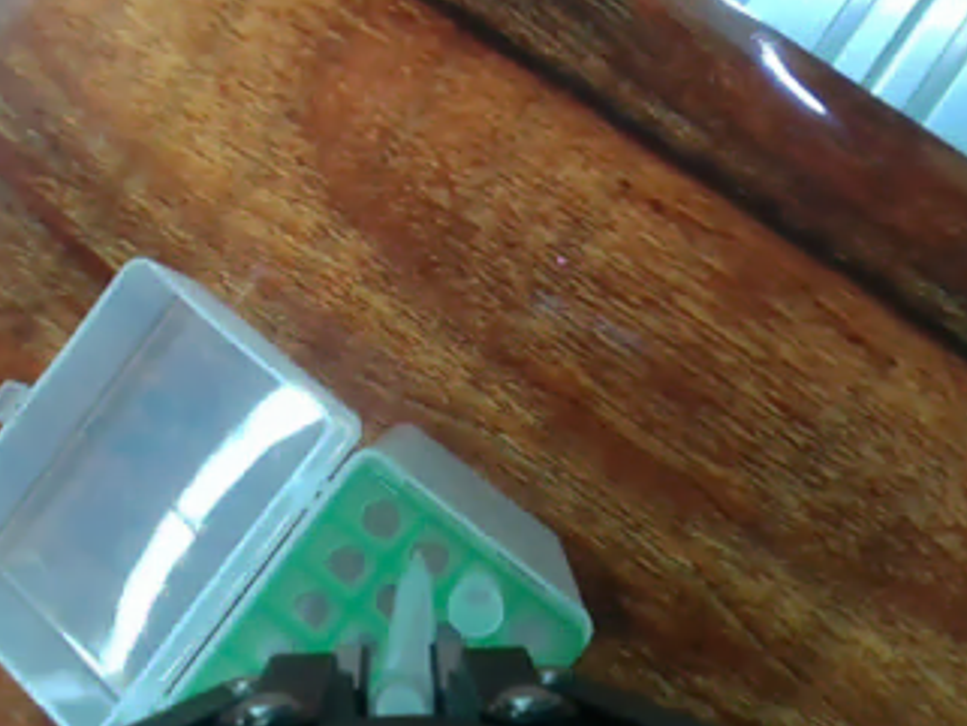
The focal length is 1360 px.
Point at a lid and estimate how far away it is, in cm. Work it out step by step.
Position in the image: (155, 468)
Edges: (4, 664), (257, 334)
Span in pixels = √((257 − 4)² + (664 − 334)²) = 416 px
Physical span ≈ 14.6 cm
Depth = focal length × physical span ÷ span in pixels = 1360 × 14.6 ÷ 416 = 47.7 cm
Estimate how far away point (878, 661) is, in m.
0.518
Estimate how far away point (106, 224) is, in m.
0.536
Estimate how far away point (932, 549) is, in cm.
51.6
